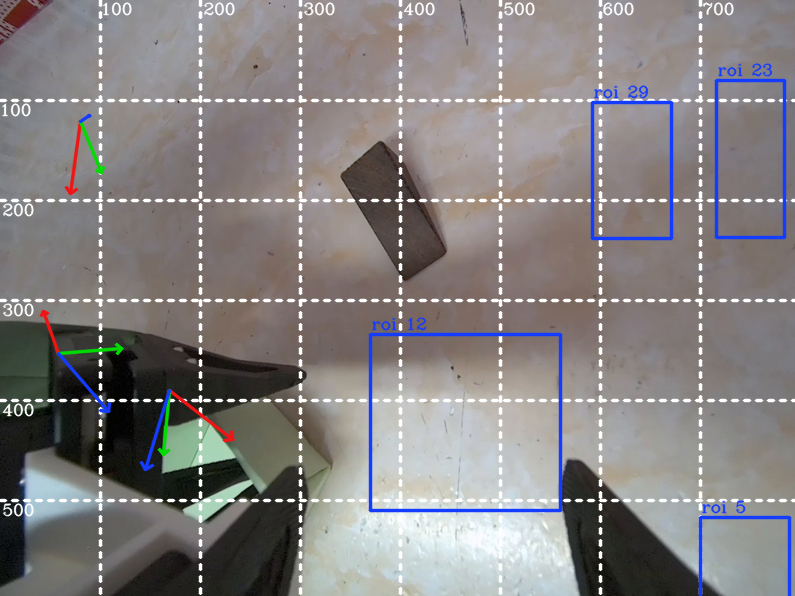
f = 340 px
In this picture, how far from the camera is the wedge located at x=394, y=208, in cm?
18.2 cm.
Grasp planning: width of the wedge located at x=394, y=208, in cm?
3.2 cm.
